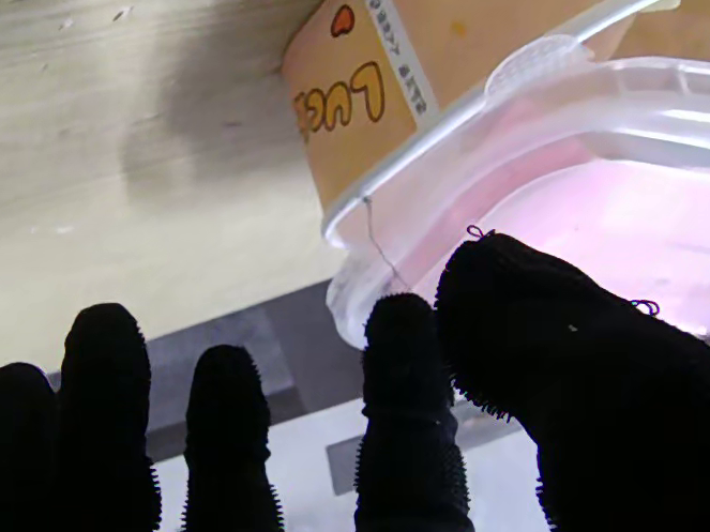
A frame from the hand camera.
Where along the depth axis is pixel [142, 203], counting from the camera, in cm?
about 22 cm
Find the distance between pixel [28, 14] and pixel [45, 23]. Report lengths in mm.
about 5 mm
